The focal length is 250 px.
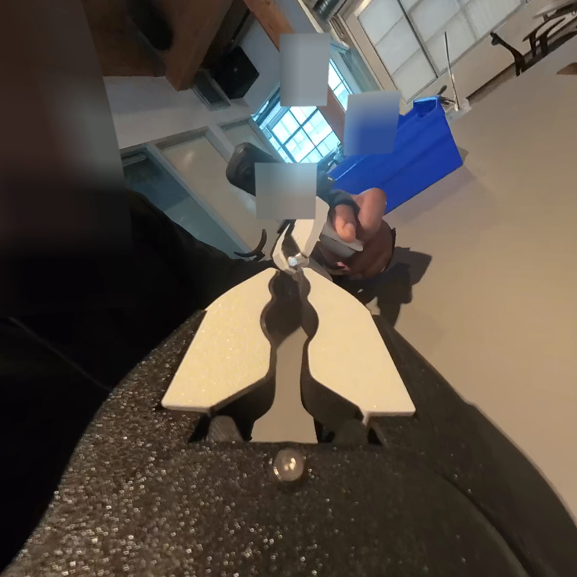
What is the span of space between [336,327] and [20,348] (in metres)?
0.329

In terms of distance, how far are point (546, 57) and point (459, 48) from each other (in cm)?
594.2

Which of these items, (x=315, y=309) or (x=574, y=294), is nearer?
(x=315, y=309)

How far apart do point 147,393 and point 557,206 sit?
300mm

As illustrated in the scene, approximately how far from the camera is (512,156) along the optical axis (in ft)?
0.992

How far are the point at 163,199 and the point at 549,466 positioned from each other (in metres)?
2.938

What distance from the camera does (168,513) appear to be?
0.139 ft

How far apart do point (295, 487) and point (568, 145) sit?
0.383 m

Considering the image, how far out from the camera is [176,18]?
2557 mm

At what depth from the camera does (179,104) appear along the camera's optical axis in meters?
2.929

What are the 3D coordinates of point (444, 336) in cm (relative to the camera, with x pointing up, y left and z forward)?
(-3.5, -11.4, 18.6)

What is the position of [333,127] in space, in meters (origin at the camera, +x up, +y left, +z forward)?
(1.695, -0.475, 2.665)

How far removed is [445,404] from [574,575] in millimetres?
89

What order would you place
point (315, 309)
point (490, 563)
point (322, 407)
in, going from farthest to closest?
point (315, 309), point (322, 407), point (490, 563)

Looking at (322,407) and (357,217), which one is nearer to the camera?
(322,407)

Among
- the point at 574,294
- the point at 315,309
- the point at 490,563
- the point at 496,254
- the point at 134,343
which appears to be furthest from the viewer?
the point at 134,343

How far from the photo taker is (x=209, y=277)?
1.469ft

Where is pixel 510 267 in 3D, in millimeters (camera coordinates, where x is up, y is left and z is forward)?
(16, -166, 190)

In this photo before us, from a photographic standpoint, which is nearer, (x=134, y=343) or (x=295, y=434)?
(x=295, y=434)

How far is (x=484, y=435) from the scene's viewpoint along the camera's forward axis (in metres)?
0.128

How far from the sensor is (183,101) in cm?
298.5

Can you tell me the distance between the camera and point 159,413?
6.1cm

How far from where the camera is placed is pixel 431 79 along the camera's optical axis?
474.4cm
